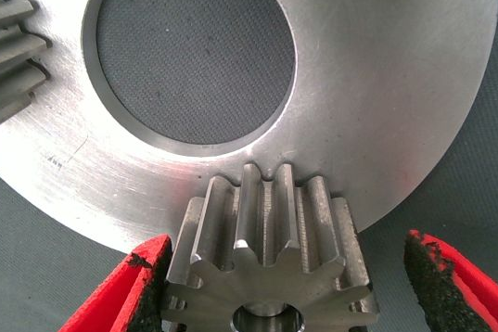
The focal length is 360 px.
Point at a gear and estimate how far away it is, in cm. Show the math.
Location: (269, 287)
Opposite edges: (169, 268), (365, 268)
Apparent span = 365 − 169 = 196 px
Actual span ≈ 4.3 cm
Distance = focal length × actual span ÷ apparent span = 360 × 4.3 ÷ 196 = 7.9 cm
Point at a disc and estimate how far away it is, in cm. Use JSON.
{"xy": [375, 96], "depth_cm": 8.6}
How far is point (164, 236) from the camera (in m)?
0.092
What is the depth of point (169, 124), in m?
0.099
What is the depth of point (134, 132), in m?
0.096
